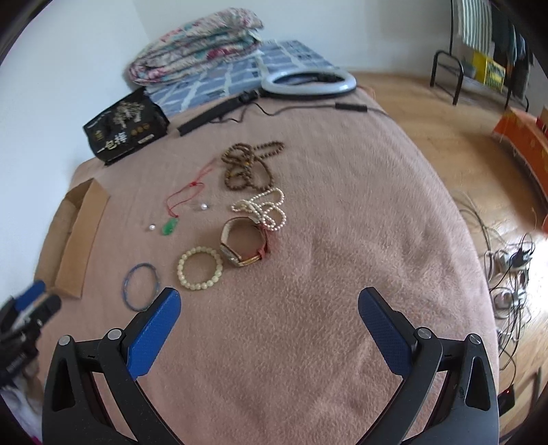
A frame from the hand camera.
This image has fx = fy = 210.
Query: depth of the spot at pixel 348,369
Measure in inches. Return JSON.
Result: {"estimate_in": 6}
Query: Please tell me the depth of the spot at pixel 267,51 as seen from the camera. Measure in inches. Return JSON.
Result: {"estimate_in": 34}
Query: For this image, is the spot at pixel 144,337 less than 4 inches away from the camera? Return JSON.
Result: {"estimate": true}
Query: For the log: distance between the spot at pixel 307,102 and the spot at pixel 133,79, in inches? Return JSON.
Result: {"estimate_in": 41}
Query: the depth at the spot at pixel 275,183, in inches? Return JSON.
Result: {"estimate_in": 11}
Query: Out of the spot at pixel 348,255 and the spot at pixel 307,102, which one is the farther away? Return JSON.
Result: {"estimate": "spot at pixel 307,102"}
